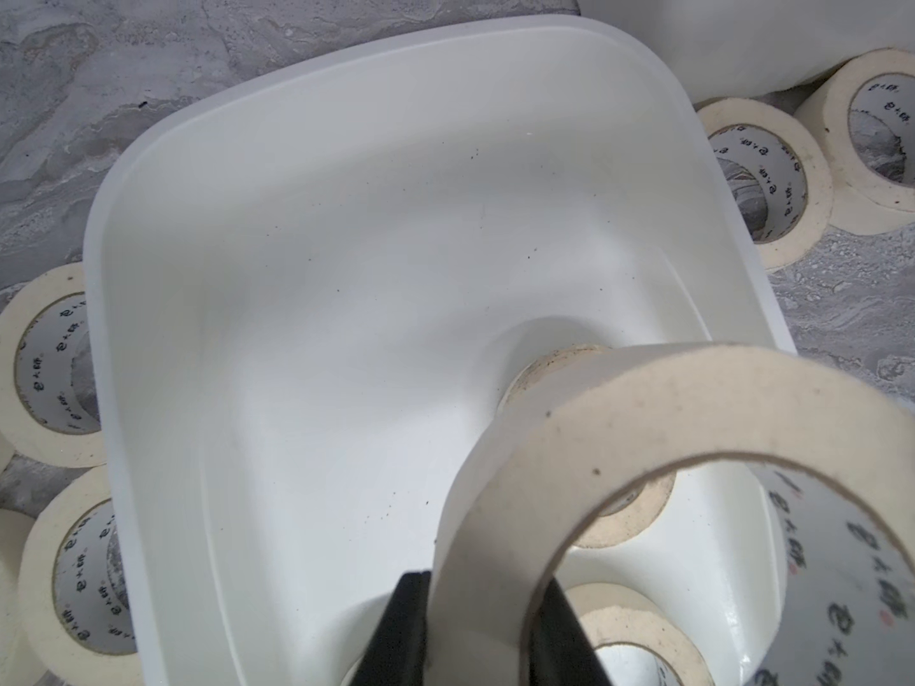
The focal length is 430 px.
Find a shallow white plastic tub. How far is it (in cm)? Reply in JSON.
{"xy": [448, 202], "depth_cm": 30.8}
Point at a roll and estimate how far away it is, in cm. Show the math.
Pixel: (37, 340)
Edges: (26, 284), (48, 463)
Size in the image = sqrt((48 - 26)^2 + (463 - 284)^2) = 180 px
Physical size ≈ 10.2 cm
Depth = focal length * physical size / size in the image = 430 * 10.2 / 180 = 24.4 cm
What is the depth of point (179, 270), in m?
0.255
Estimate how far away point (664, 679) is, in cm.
26.7
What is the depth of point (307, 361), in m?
0.291
